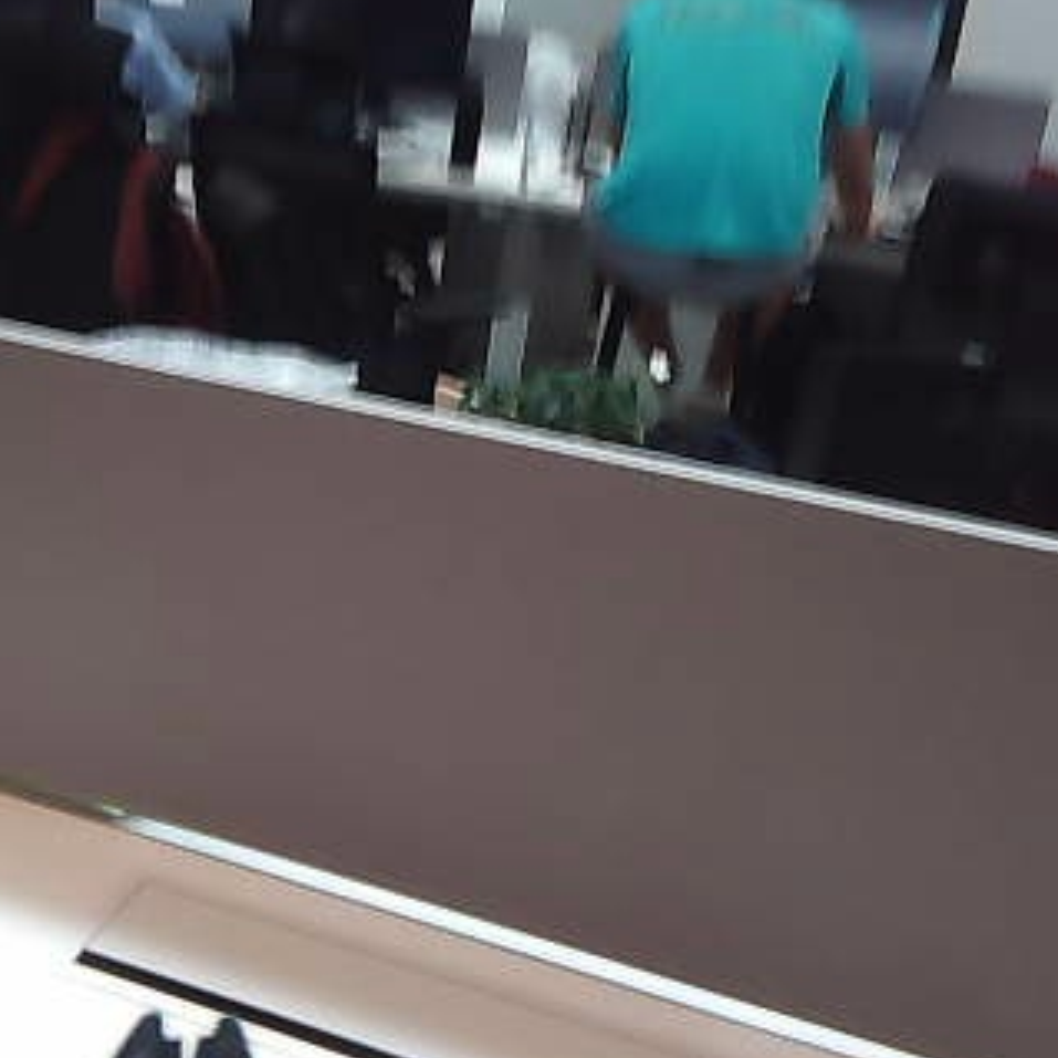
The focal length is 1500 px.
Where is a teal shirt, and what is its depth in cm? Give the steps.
Location: (747, 64)
Endpoints: (622, 95), (836, 125)
Apparent size = √((836 - 622)² + (125 - 95)²) = 216 px
Actual size ≈ 41.4 cm
Distance = focal length · actual size / apparent size = 1500 · 41.4 / 216 = 287.5 cm
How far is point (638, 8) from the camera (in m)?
3.068
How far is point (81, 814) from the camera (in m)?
1.079
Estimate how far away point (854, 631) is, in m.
0.807
